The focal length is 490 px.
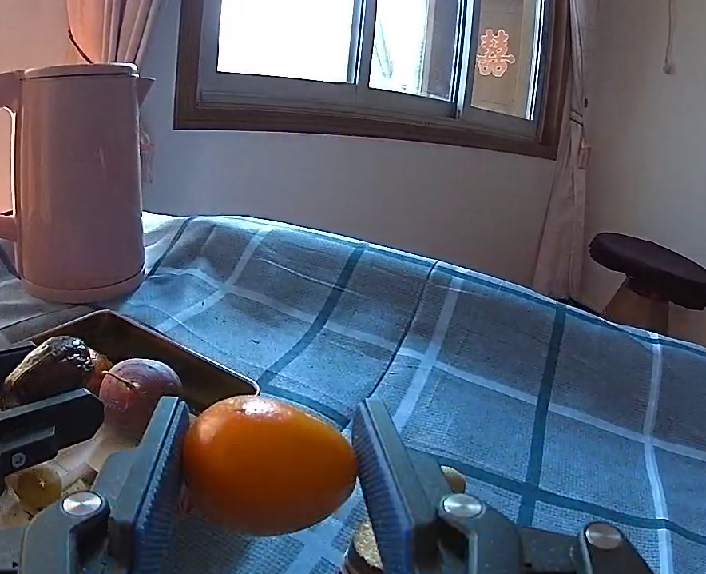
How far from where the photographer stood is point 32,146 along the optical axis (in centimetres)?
36.9

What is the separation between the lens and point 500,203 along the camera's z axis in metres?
2.10

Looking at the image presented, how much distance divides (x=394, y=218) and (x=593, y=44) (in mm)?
1425

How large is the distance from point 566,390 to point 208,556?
1.021 ft

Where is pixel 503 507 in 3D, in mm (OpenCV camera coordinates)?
(98, 134, 273)

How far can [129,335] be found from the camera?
0.32 meters

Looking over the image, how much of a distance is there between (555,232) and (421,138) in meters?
1.04

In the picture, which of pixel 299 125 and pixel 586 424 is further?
pixel 299 125

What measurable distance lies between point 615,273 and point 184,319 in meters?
2.33

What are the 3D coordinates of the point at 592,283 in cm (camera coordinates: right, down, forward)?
(125.8, -1.6, 234.8)

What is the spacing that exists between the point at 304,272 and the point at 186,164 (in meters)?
0.86

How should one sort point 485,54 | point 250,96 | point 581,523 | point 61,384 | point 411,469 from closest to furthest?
point 411,469
point 61,384
point 581,523
point 250,96
point 485,54

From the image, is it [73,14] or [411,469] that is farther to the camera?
[73,14]

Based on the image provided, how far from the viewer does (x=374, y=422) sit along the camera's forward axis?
109 millimetres

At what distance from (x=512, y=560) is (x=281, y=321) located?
38.2cm

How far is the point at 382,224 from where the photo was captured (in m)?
1.70

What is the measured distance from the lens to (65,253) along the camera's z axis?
40.5 centimetres

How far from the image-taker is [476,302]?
44.3cm

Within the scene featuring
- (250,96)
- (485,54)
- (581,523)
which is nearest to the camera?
(581,523)

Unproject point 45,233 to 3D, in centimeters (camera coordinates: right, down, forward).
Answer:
(-28.8, -5.2, 39.7)

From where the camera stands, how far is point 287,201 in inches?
55.98

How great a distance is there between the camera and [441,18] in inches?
65.82

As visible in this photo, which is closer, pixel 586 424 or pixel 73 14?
pixel 586 424
